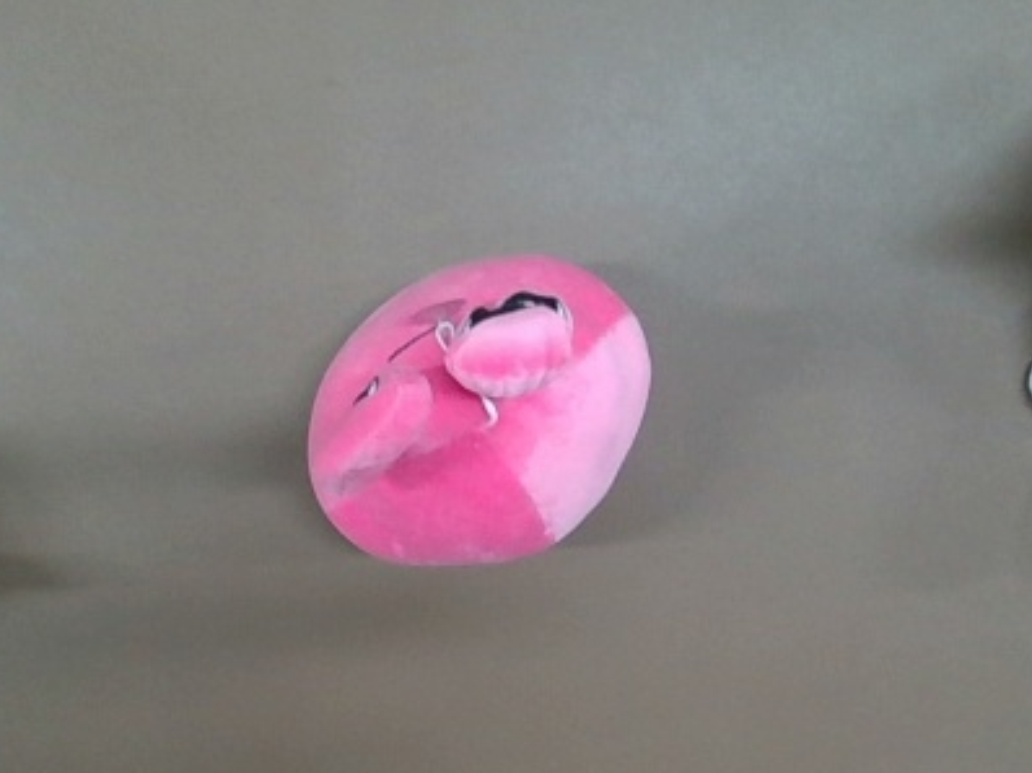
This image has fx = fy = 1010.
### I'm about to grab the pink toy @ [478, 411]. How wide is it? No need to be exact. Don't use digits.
seventeen centimetres

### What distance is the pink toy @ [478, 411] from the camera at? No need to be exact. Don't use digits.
forty-four centimetres

